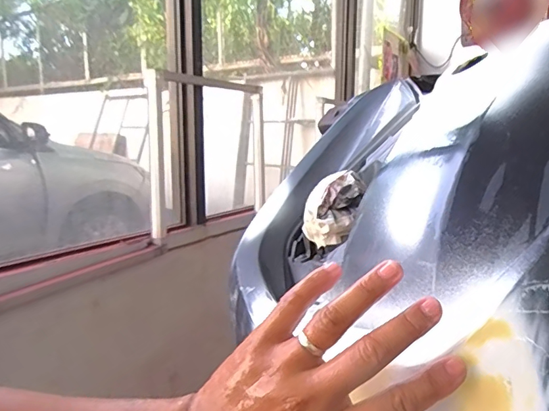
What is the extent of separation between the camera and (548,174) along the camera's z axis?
1.043 ft

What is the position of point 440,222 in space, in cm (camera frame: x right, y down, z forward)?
(12.3, 1.3, 32.9)

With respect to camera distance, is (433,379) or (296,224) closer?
(433,379)

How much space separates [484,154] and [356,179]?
0.172 meters

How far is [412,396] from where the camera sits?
0.821 ft

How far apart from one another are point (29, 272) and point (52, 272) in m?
0.046

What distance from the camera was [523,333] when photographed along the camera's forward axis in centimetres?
26.4

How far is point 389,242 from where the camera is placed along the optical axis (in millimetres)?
372

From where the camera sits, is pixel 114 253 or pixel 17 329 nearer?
pixel 17 329

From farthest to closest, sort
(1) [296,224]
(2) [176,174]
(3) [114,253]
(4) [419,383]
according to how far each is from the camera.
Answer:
(2) [176,174] → (3) [114,253] → (1) [296,224] → (4) [419,383]

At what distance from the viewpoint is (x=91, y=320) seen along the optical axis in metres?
1.341

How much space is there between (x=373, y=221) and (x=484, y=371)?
17.4 cm

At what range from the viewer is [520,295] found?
27.3 centimetres

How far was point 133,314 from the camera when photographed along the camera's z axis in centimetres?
148.9

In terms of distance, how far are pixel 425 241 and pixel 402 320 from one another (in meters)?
0.089

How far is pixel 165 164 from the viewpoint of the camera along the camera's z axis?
1423 millimetres

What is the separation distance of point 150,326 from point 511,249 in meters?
1.400

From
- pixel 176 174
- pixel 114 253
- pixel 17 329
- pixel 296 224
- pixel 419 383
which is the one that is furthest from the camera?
pixel 176 174

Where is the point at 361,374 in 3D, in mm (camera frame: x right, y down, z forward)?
(49, 94, 251)

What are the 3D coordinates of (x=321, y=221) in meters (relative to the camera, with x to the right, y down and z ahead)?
(0.051, 0.017, 0.490)

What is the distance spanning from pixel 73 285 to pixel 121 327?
39.8cm

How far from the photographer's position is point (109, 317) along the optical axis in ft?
4.691

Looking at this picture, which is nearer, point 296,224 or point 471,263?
point 471,263
